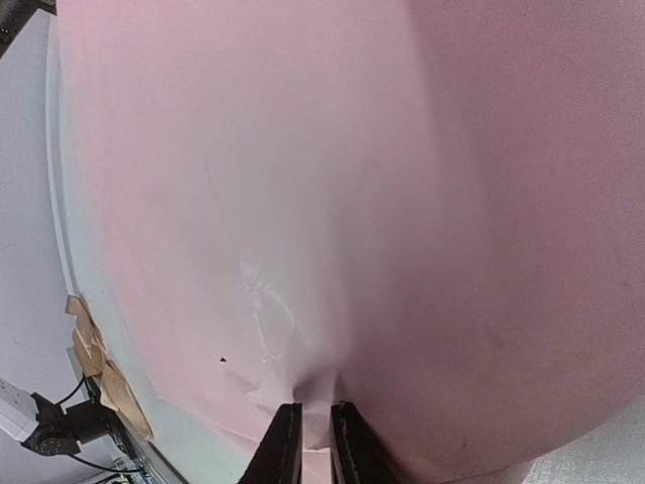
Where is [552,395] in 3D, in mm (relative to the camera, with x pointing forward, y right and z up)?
(53, 47, -30)

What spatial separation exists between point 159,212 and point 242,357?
7.8cm

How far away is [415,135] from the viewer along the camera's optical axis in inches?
2.48

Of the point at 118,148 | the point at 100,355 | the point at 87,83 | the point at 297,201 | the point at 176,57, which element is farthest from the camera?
the point at 100,355

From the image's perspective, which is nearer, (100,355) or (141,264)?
(141,264)

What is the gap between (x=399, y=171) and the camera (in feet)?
0.22

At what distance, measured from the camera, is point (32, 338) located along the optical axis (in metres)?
0.49

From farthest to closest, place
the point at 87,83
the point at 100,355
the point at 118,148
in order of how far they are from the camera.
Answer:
1. the point at 100,355
2. the point at 87,83
3. the point at 118,148

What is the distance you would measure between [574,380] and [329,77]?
82mm

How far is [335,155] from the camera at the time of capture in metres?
0.08

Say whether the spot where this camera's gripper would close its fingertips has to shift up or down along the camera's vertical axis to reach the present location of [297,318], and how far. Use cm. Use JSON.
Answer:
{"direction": "up", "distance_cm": 3.0}

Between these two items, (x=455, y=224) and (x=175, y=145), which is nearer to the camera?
(x=455, y=224)

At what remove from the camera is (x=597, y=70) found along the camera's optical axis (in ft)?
0.13

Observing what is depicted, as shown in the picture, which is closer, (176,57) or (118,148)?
(176,57)

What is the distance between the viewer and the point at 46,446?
326mm

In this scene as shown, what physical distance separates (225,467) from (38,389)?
60.2 cm

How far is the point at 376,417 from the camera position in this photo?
84mm

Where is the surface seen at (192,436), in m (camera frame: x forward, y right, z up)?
(0.201, -0.083, -0.131)

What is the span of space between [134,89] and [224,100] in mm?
92

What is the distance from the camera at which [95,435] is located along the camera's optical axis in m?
0.40

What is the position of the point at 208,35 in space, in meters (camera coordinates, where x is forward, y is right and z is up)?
(0.102, -0.037, 0.072)

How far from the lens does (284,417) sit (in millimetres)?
82

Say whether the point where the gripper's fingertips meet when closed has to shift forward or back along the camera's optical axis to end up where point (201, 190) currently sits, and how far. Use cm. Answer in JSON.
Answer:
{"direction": "forward", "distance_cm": 2.7}

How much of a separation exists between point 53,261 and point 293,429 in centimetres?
66.6

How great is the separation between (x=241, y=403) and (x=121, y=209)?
0.457 feet

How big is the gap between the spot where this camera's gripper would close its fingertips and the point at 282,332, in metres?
0.03

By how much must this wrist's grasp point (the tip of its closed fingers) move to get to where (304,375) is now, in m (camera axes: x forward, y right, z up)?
(0.006, -0.005, 0.011)
